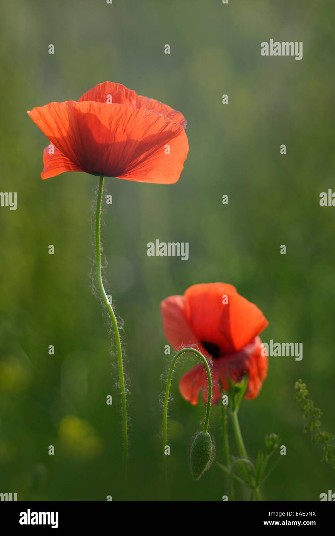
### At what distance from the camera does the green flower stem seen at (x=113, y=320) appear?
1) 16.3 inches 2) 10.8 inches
2) 10.8 inches

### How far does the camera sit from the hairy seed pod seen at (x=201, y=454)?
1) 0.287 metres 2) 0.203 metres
1) 0.287 metres

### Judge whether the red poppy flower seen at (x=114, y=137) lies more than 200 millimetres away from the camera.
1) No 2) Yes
2) Yes

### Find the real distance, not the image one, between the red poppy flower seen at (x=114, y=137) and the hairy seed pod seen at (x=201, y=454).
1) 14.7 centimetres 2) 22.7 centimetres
1) 14.7 centimetres

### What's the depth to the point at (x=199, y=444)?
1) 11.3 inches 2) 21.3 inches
1) 11.3 inches

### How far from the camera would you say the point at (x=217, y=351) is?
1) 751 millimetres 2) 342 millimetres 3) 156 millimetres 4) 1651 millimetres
2) 342 millimetres

